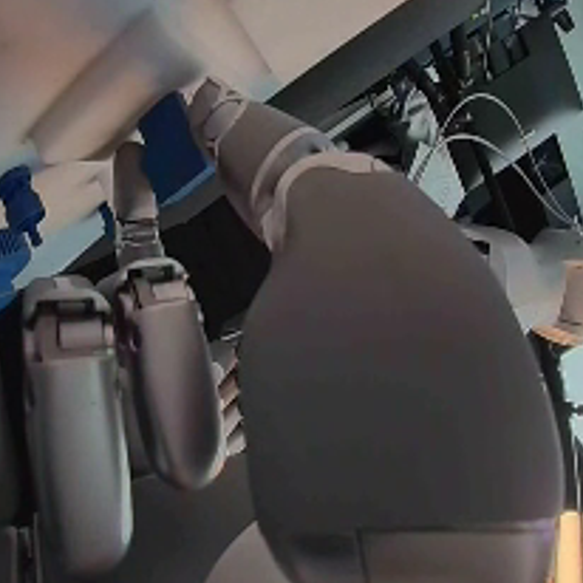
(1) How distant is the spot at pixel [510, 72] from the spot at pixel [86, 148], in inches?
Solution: 58.4in
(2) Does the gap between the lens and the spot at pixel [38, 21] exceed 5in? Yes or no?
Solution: no
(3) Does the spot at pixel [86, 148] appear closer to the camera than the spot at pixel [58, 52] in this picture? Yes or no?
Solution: no
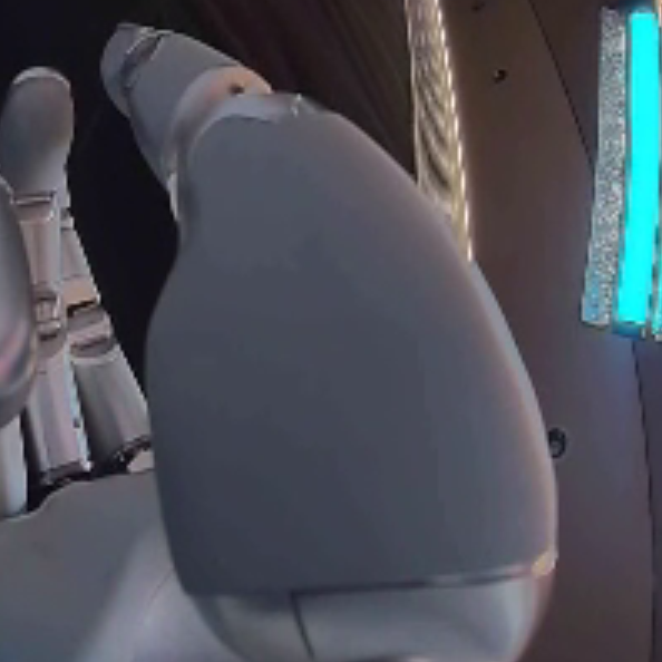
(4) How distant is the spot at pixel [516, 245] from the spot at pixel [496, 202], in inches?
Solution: 7.9in
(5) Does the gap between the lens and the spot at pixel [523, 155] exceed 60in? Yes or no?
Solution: yes
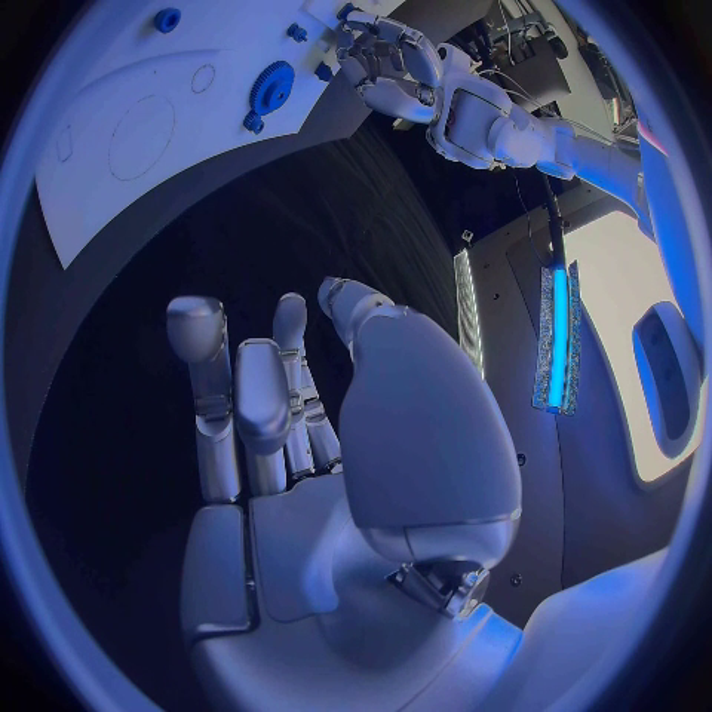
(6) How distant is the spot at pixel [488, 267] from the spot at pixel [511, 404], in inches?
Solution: 58.1in
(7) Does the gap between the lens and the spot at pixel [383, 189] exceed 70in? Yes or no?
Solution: no
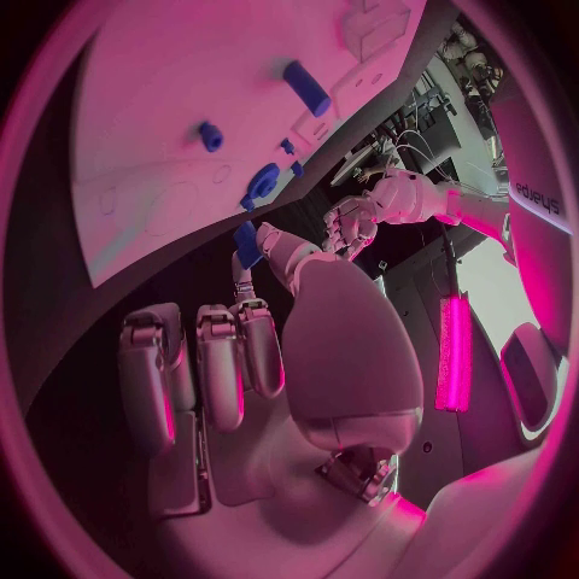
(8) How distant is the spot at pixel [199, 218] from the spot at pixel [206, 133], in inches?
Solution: 5.6in
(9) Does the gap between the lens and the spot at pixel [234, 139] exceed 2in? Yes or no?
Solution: yes
